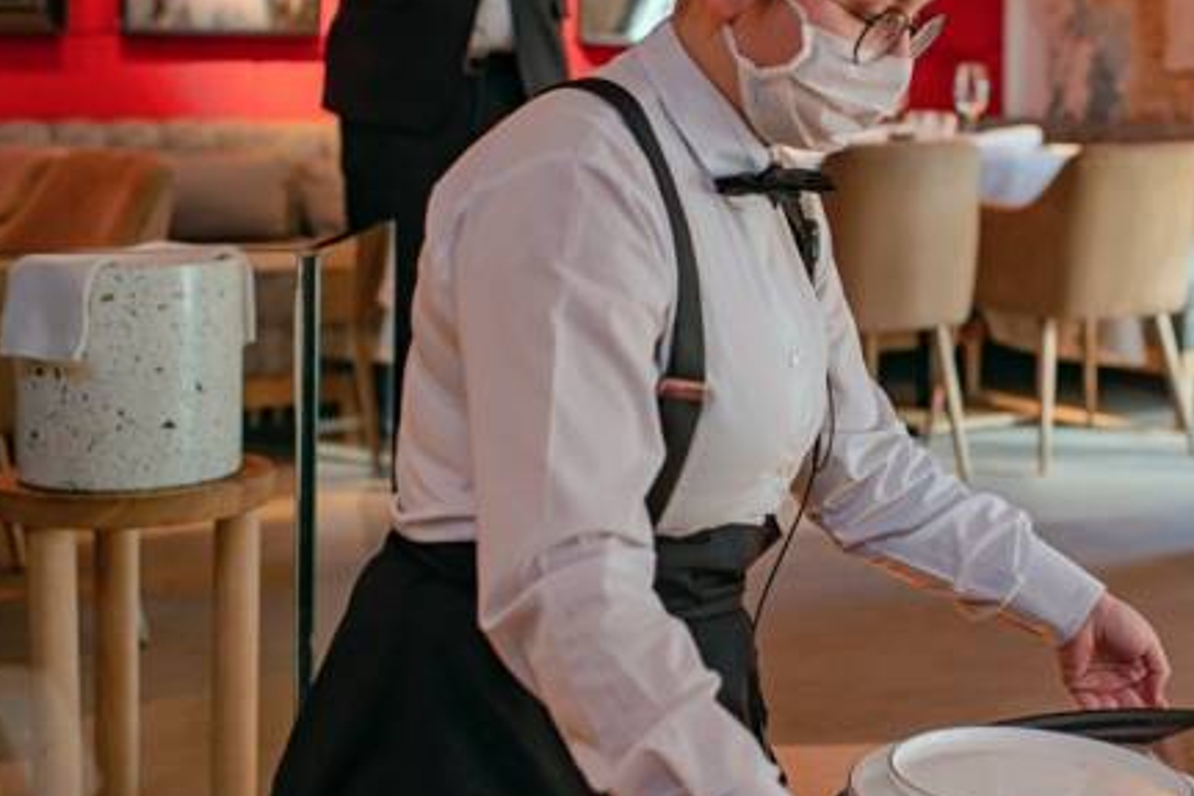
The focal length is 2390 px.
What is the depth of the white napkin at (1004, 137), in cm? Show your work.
Edge pixels: (973, 136), (1044, 136)
Real size ≈ 22.3 cm
Size in the image = 1044 − 973 = 71 px
Distance = focal length × real size ÷ size in the image = 2390 × 22.3 ÷ 71 = 750.7 cm
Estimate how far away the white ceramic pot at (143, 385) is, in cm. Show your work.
Edge pixels: (0, 336), (255, 336)
Real size ≈ 27.0 cm
Size in the image = 255 − 0 = 255 px
Distance = focal length × real size ÷ size in the image = 2390 × 27.0 ÷ 255 = 253.1 cm
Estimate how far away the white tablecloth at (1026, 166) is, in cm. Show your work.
Edge pixels: (975, 146), (1079, 146)
Real size ≈ 31.0 cm
Size in the image = 1079 − 975 = 104 px
Distance = focal length × real size ÷ size in the image = 2390 × 31.0 ÷ 104 = 712.4 cm
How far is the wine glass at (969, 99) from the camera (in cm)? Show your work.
Edge pixels: (970, 60), (970, 130)
Real size ≈ 21.5 cm
Size in the image = 130 − 60 = 70 px
Distance = focal length × real size ÷ size in the image = 2390 × 21.5 ÷ 70 = 734.1 cm
